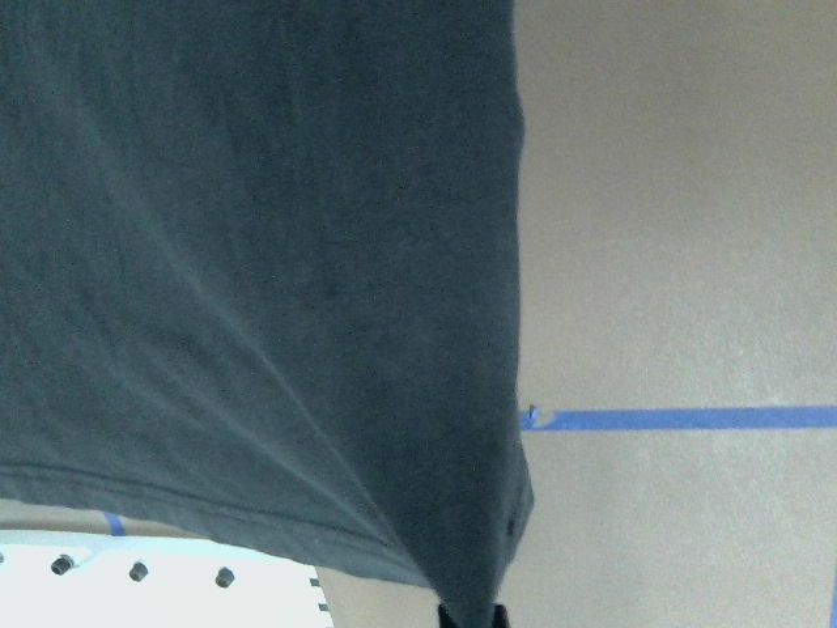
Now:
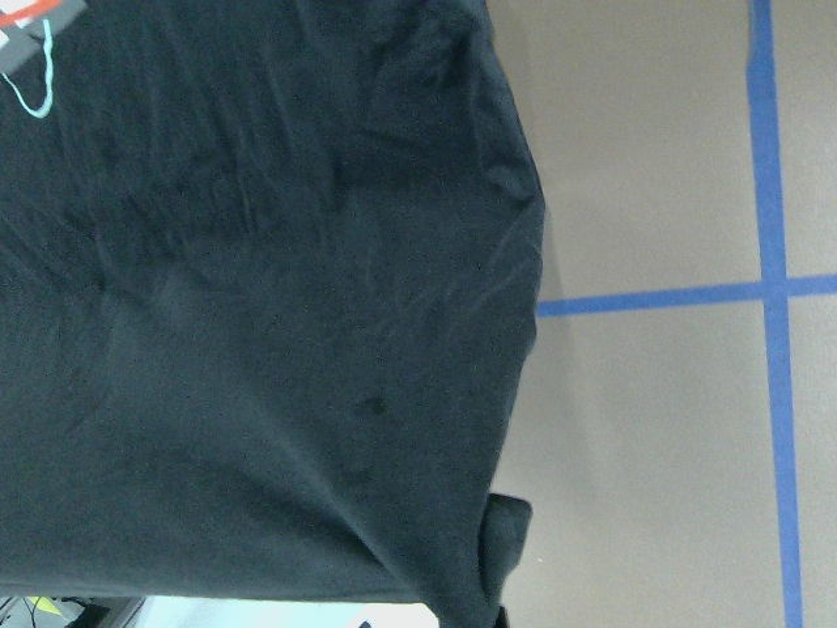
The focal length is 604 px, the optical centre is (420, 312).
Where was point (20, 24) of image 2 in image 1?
out of view
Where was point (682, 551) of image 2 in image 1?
out of view
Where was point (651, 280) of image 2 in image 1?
[715, 404]
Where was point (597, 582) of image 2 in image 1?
out of view
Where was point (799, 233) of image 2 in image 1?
out of view
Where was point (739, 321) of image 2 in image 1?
[812, 460]
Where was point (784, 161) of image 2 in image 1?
out of view
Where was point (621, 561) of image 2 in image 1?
out of view
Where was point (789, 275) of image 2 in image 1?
out of view
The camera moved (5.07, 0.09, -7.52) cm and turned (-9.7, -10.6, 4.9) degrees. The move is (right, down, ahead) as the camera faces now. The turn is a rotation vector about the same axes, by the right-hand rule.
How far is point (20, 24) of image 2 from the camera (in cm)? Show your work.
Same point in image 1: out of view, so can't triangulate
Depth by eye ~ 34.0 cm
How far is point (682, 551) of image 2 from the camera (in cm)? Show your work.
Same point in image 1: out of view, so can't triangulate
Depth by eye ~ 39.3 cm
